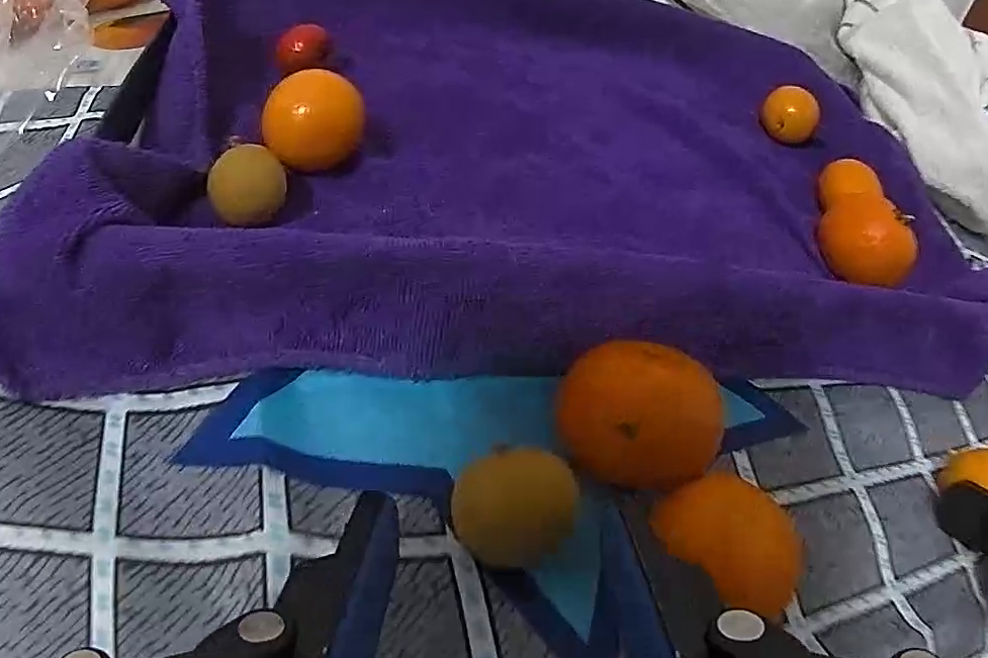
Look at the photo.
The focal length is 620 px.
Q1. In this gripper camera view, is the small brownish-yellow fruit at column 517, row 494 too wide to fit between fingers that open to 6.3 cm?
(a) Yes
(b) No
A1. (b) No

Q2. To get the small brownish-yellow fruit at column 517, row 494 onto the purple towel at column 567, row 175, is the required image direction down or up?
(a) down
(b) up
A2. (b) up

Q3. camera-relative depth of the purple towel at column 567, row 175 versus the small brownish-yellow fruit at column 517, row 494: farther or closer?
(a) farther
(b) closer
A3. (a) farther

